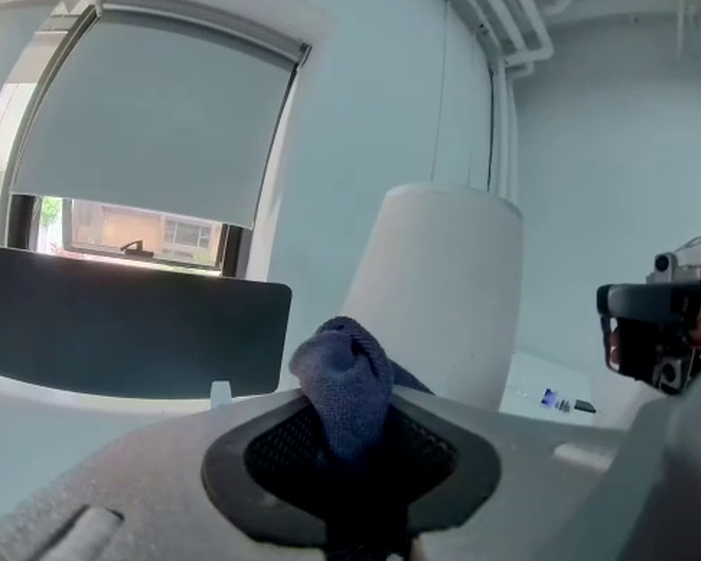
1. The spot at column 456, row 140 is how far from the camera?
It's about 81.0 centimetres away.
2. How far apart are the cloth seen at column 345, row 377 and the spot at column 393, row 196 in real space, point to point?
Just about 11.9 centimetres.
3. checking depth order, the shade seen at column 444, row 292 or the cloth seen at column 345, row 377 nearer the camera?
The cloth is nearer the lens.
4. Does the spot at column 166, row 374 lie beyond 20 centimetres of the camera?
Yes
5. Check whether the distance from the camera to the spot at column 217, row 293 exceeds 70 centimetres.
No
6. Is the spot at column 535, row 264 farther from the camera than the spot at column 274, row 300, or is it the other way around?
It would be the spot at column 535, row 264.
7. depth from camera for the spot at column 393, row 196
The camera is 14.4 centimetres from the spot at column 393, row 196.
